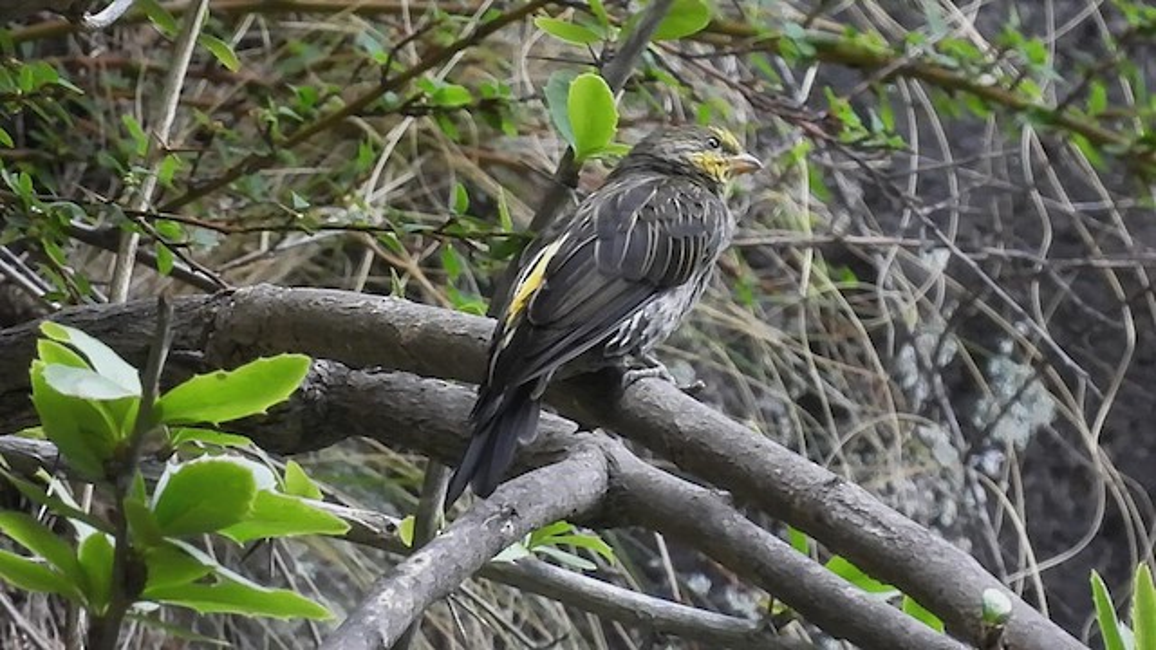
Which lies at the greater depth: the bird seen at 604,286 or the spot at 622,495? Answer: The bird seen at 604,286.
ok so the spot at 378,466 and the spot at 382,408, which one is further away from the camera in this shot Answer: The spot at 378,466.
Report the depth value at the spot at 270,378. Answer in mm. Answer: About 483 mm.
In the actual world, the bird seen at 604,286 is how far from the spot at 270,378 (mm)? Answer: About 331 mm.
Tell me how far it is between the spot at 382,408 and the spot at 622,495. Answer in mm. Answer: About 86 mm.
